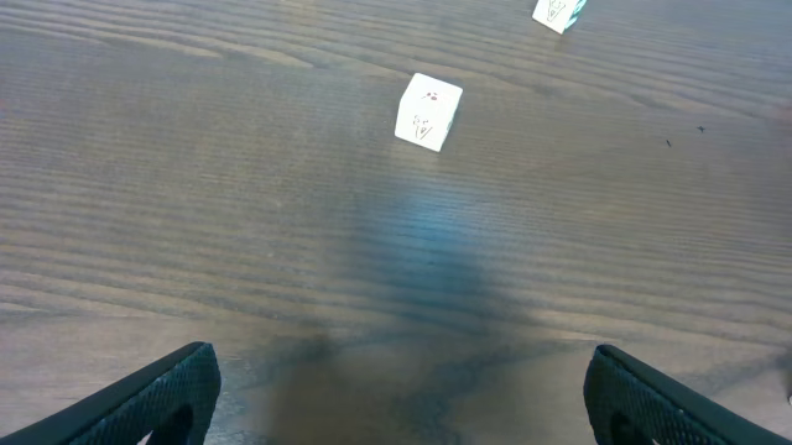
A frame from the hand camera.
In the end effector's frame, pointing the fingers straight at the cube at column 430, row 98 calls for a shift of 0.02 m right and 0.04 m up.
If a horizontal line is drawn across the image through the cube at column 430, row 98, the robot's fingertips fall below it.
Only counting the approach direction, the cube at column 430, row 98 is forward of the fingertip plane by 0.17 m.
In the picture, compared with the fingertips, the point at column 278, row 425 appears lower.
